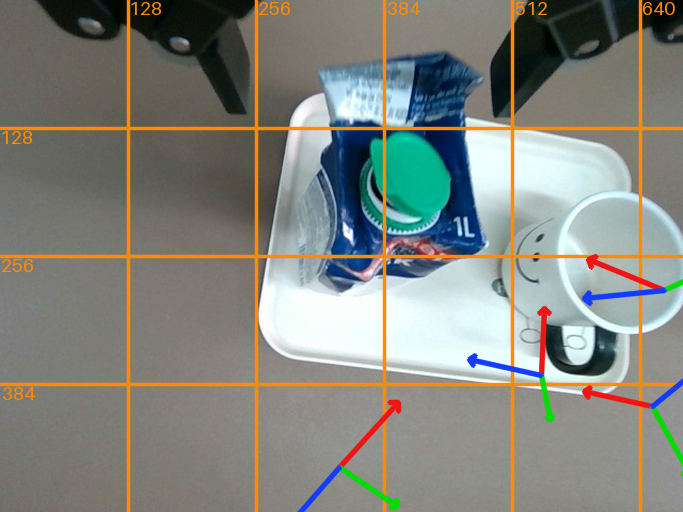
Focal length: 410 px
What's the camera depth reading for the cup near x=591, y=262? 32 centimetres
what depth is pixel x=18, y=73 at 33 centimetres
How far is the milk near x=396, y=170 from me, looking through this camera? 14 centimetres
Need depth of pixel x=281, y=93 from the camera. 35 centimetres
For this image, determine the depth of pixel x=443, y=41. 38 centimetres
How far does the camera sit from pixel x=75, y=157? 33 centimetres
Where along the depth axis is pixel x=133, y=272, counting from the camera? 32 centimetres
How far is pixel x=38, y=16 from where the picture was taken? 34 centimetres
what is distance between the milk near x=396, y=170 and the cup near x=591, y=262 26 centimetres
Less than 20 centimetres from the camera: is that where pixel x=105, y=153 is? no
